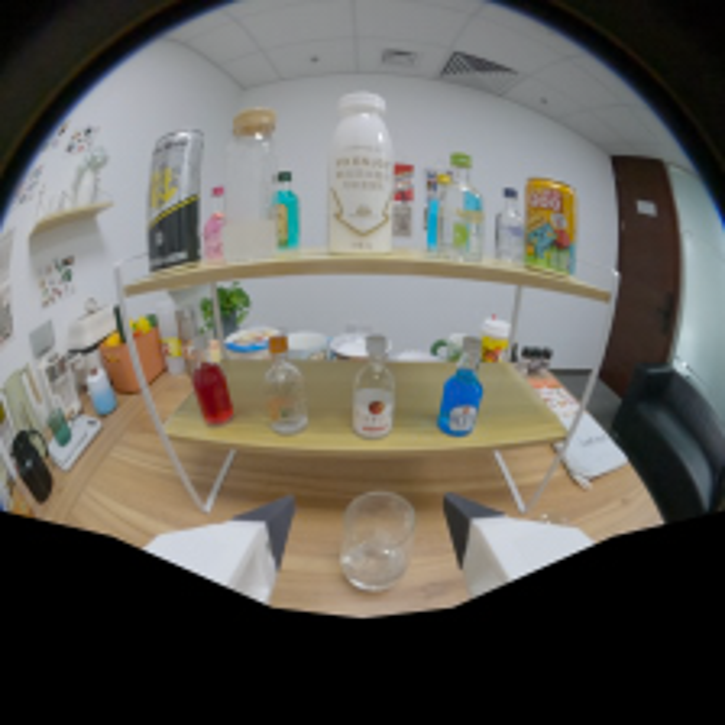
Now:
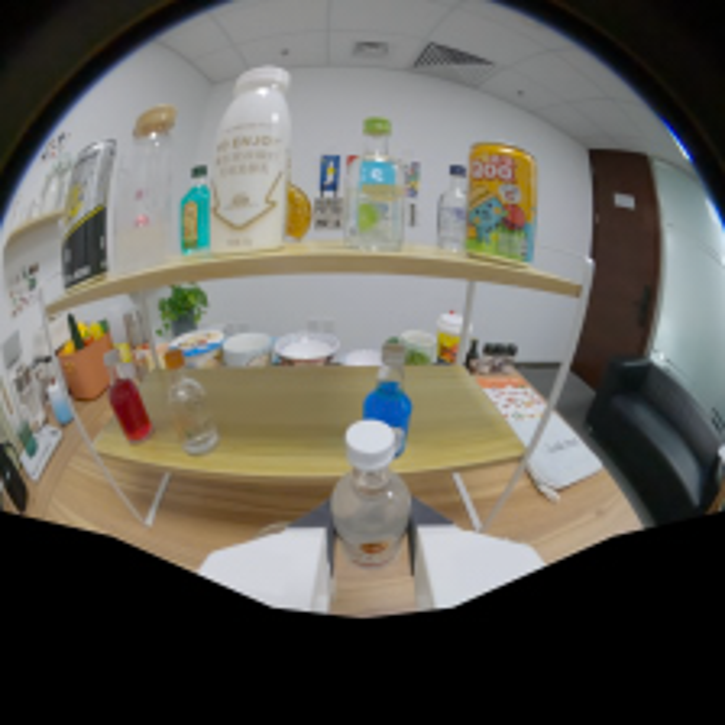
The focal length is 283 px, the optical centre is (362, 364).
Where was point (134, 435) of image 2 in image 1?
[215, 418]
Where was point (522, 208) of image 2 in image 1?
[567, 232]
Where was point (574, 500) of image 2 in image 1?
[603, 489]
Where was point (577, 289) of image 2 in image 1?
[607, 296]
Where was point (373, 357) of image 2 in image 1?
[422, 358]
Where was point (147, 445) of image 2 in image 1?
[227, 427]
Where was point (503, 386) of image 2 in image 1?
[539, 387]
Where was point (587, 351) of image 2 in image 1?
[614, 358]
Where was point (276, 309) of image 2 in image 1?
[315, 312]
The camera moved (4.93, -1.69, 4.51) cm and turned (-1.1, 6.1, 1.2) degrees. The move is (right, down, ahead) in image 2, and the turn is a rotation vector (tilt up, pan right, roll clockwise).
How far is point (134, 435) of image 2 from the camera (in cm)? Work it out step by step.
Same point in image 1: (215, 418)
Lens distortion: too large to triangulate
Depth by eye ≈ 21.1 cm
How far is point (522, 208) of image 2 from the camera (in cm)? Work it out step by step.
Same point in image 1: (567, 232)
Lens distortion: too large to triangulate
Depth by eye ≈ 14.6 cm
